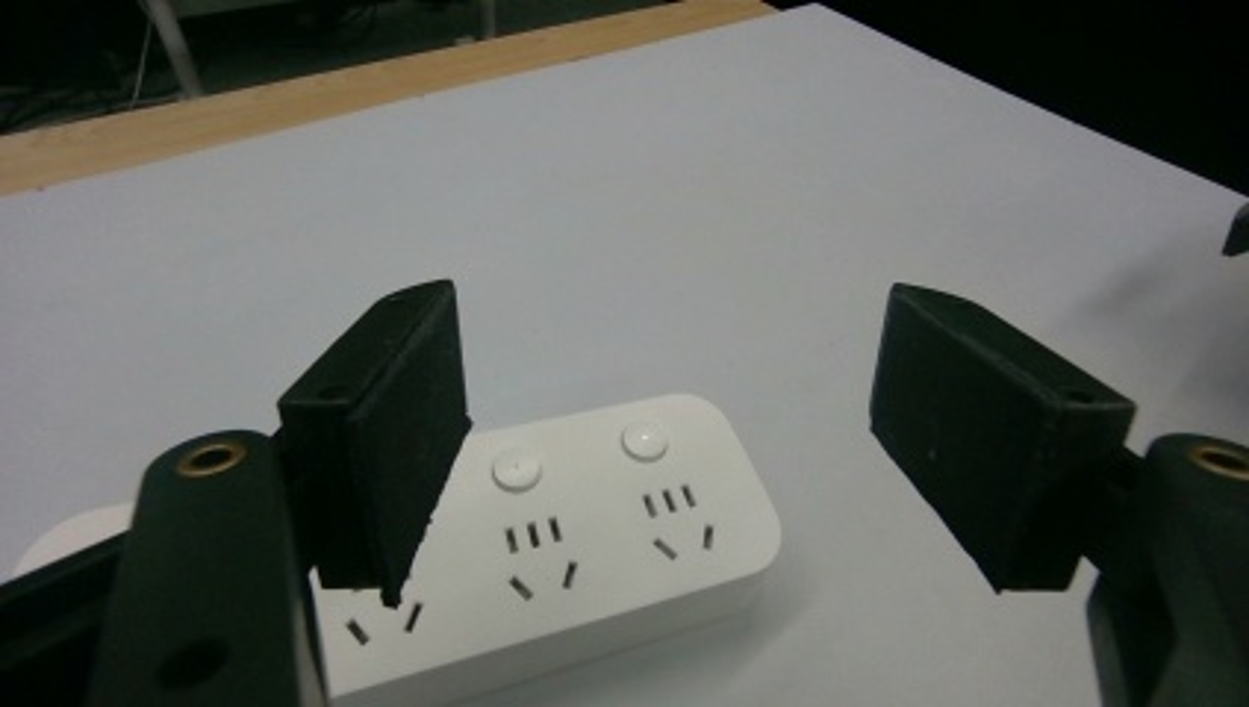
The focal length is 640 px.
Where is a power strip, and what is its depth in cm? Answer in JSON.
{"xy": [599, 546], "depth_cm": 18.2}
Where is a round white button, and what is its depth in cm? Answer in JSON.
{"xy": [643, 440], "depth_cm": 20.6}
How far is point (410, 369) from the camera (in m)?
0.085
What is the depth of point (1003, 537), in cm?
8.0
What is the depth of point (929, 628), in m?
0.207
